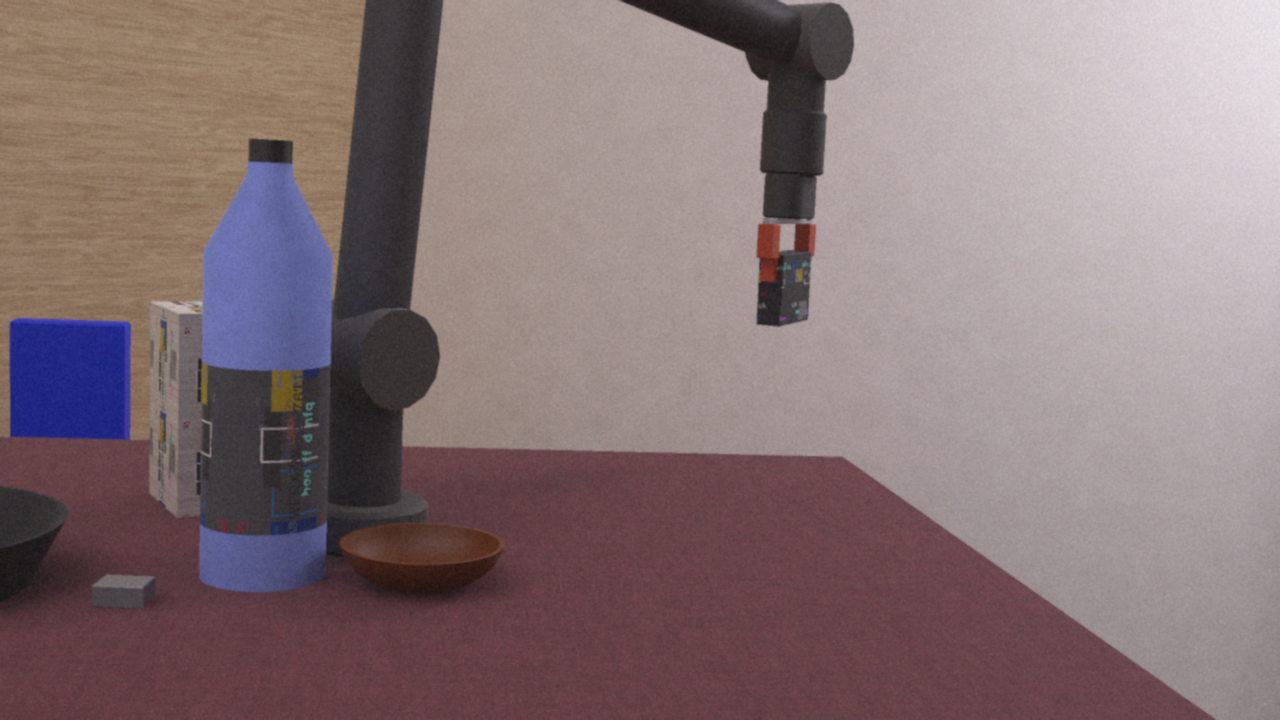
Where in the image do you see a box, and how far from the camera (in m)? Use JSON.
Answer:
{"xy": [785, 291], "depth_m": 1.457}

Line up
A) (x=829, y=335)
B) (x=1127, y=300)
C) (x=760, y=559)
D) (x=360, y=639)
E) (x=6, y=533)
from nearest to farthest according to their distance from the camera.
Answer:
1. (x=360, y=639)
2. (x=6, y=533)
3. (x=760, y=559)
4. (x=1127, y=300)
5. (x=829, y=335)

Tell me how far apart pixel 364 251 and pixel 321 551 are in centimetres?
22.9

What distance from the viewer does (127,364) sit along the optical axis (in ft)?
7.71

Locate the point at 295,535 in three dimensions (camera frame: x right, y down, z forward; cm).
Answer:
(-24.0, 12.2, 98.0)

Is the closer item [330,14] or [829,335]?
[829,335]

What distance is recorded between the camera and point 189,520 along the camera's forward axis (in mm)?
1158

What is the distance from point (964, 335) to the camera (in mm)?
3311

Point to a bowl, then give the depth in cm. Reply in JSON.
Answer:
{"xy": [422, 550], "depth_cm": 105.5}

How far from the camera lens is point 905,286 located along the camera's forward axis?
339.2cm

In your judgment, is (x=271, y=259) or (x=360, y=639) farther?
(x=271, y=259)

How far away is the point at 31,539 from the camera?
0.91 metres

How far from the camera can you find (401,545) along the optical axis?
1052 mm

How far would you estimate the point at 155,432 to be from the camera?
1.22 meters

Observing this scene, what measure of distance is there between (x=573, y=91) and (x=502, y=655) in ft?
10.58

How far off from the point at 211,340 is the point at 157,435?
28.9cm

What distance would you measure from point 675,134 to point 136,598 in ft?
9.73

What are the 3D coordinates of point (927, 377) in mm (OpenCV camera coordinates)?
(691, 42, 3375)

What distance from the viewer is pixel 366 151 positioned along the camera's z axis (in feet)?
3.50
